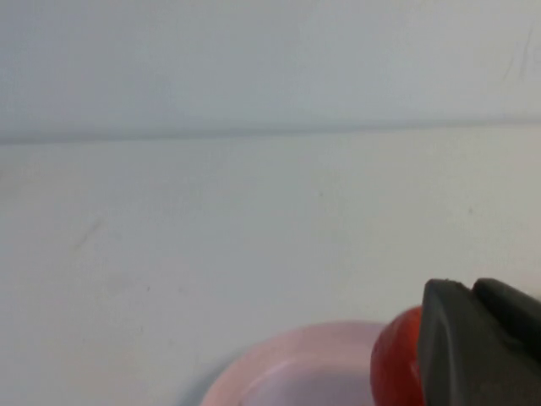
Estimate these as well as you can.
[INFO] the surface at column 142, row 117/the pink plate at pixel column 287, row 368 farther from lens: The surface at column 142, row 117.
[INFO] depth of the surface at column 160, row 349: 37.0 centimeters.
[INFO] deeper of the surface at column 156, row 255 and the surface at column 77, row 54: The surface at column 77, row 54.
[INFO] estimated depth of the surface at column 192, row 132: 68.8 centimeters.
